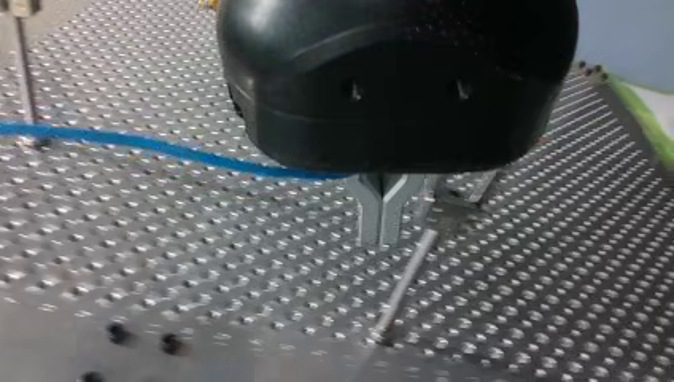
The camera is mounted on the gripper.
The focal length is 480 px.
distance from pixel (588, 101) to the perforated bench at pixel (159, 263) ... 67.0 cm
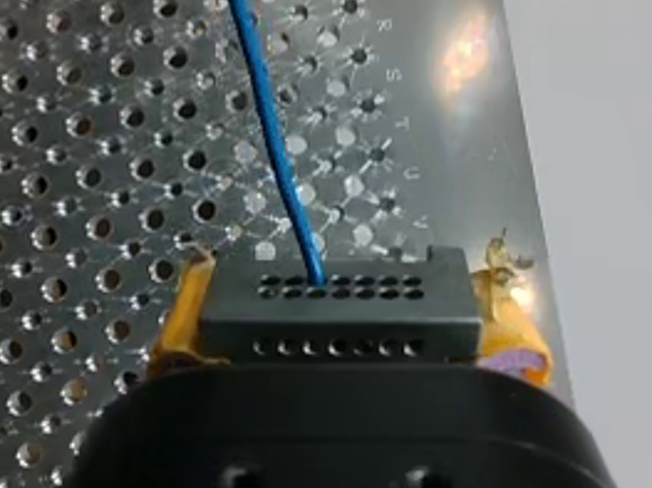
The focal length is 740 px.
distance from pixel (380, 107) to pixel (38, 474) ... 19.3 cm
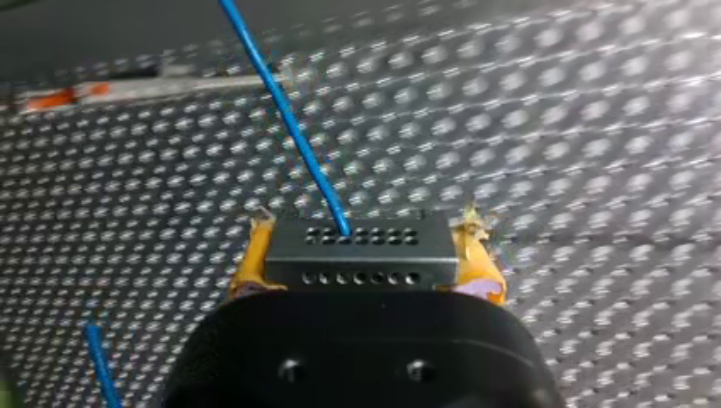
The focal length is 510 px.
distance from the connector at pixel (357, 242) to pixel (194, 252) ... 30.4 cm
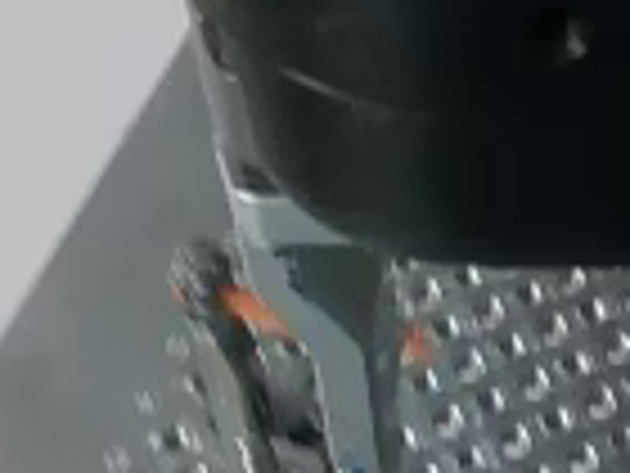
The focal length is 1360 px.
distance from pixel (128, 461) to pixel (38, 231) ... 9.0 cm
